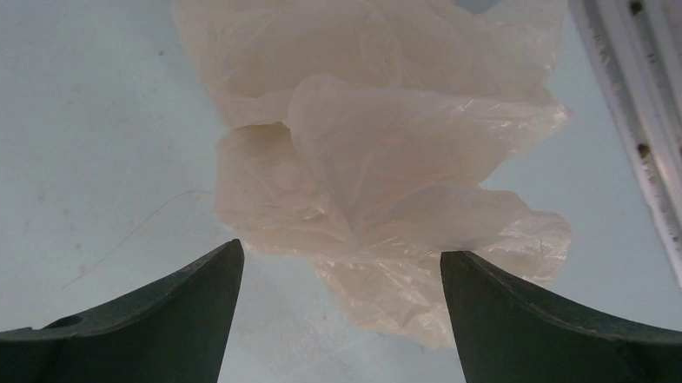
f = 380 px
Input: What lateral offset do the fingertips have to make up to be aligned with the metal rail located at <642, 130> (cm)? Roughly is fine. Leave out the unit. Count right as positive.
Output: +19
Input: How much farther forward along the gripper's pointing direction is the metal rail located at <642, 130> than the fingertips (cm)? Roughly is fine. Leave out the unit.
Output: 10
